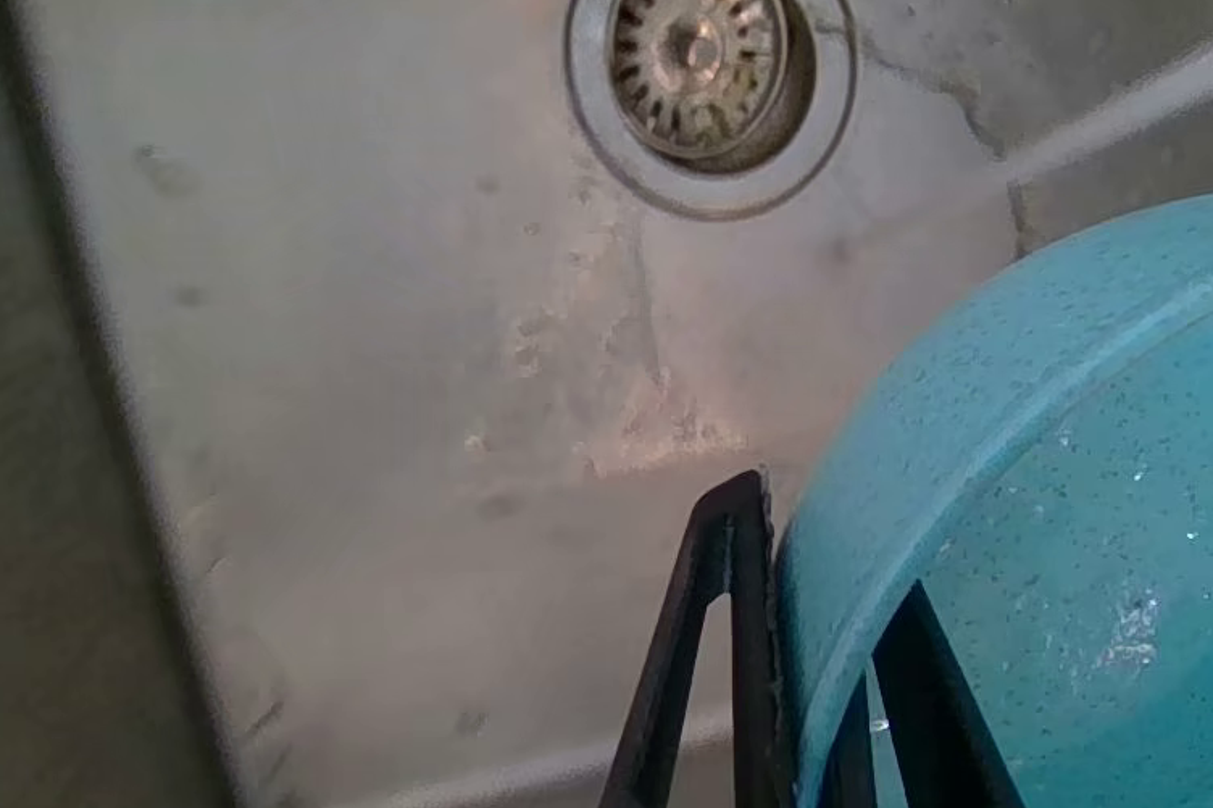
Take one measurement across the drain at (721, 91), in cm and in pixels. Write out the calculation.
Physical size ≈ 12.0 cm
Endpoints: (571, 91), (852, 91)
Size in the image = 852 - 571 = 281 px
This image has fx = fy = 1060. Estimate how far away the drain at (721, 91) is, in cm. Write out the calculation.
Distance = focal length · physical size / size in the image = 1060 · 12.0 / 281 = 45.3 cm
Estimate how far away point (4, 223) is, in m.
0.311
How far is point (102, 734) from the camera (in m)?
0.302
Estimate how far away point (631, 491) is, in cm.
45.1
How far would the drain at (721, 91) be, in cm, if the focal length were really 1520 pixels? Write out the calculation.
Distance = focal length · physical size / size in the image = 1520 · 12.0 / 281 = 64.9 cm
